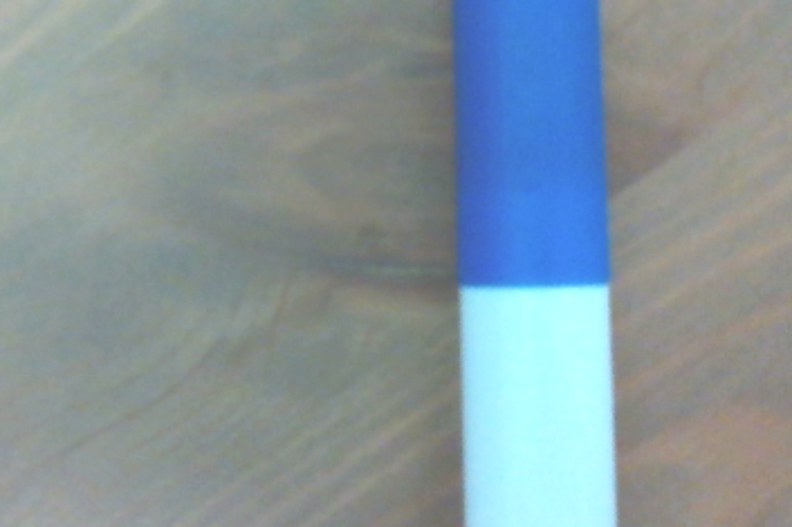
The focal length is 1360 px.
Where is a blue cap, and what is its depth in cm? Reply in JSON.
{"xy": [532, 209], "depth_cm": 13.4}
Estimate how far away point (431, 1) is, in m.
0.152
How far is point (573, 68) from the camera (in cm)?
13.6
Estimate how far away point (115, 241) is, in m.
0.152
